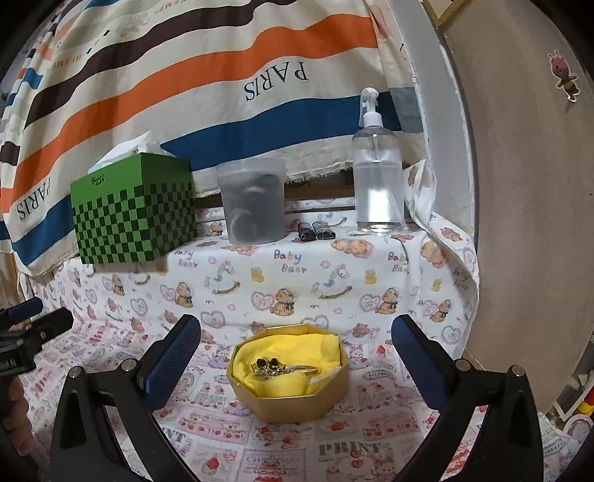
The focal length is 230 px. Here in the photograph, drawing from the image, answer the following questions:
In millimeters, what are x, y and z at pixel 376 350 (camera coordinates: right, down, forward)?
(103, 133, 265)

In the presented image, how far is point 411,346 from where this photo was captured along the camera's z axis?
0.083 m

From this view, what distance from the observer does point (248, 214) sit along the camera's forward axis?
0.267 metres

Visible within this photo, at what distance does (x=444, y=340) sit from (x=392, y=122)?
1.076 ft

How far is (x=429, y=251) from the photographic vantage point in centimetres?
24.7

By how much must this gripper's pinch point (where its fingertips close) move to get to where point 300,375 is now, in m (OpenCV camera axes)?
(0.002, 0.067, 0.038)

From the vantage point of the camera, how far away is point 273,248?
0.840ft

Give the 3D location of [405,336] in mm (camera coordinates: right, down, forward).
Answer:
(49, 39, 89)

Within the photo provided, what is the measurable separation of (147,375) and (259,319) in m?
0.221

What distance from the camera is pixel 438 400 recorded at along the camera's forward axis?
54 mm

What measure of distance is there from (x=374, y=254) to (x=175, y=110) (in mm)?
370

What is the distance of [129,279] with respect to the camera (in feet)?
0.876

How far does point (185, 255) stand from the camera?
0.259 metres

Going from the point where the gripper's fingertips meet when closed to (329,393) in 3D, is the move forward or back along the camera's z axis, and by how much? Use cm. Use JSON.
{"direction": "forward", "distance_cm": 4.3}

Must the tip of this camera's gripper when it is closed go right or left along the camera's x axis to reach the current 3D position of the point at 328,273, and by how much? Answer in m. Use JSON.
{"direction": "right", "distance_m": 0.034}

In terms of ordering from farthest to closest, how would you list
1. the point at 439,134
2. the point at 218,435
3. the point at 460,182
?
the point at 439,134 → the point at 460,182 → the point at 218,435

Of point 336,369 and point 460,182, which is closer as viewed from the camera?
point 336,369

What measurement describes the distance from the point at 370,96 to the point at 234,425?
0.413m

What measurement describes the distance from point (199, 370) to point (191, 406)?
6.1 centimetres

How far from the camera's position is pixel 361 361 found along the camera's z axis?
0.814ft

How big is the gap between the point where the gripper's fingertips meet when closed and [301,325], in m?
0.151

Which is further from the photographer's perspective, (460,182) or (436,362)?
(460,182)

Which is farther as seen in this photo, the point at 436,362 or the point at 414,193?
the point at 414,193

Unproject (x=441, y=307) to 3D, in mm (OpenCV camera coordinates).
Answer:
(202, 81, 266)

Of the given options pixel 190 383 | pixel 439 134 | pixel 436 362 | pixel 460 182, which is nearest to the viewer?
pixel 436 362

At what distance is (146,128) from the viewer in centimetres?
28.9

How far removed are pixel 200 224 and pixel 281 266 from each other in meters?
0.190
